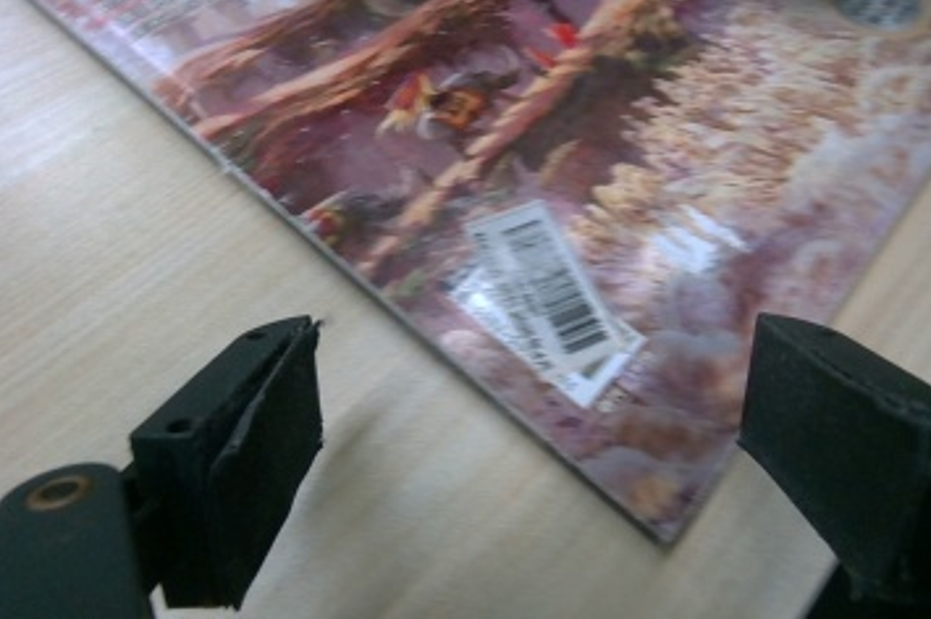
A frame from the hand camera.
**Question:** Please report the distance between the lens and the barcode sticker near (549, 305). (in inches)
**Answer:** 4.6 in

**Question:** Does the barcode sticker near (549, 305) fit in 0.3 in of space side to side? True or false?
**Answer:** False

